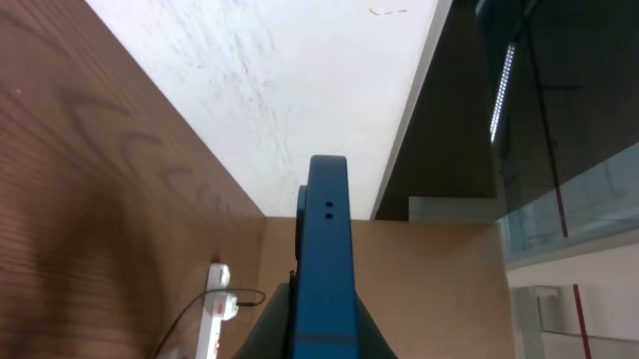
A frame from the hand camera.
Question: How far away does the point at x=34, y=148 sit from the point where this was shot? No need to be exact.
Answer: 30 cm

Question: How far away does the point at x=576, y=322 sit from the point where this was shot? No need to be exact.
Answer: 257 cm

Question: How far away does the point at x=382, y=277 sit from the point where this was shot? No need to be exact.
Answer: 106 cm

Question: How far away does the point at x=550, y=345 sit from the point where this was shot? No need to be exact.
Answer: 272 cm

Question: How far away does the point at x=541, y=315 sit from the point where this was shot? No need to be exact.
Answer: 289 cm

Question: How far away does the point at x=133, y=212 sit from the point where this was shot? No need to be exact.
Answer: 45 cm

